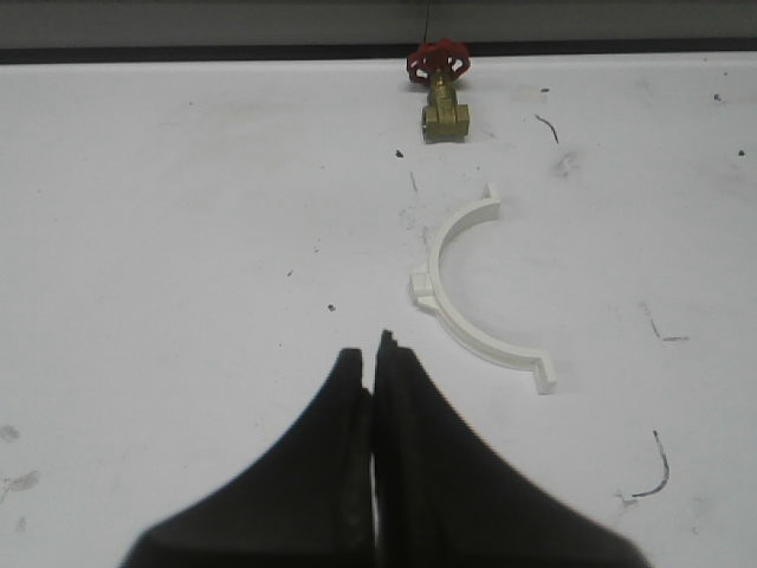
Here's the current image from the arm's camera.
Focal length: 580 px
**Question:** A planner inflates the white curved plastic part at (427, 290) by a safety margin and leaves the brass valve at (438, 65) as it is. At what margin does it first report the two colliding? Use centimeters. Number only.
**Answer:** 6.0

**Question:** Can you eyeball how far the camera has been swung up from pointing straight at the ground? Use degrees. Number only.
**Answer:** 30

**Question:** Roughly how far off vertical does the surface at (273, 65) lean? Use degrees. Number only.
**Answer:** 90

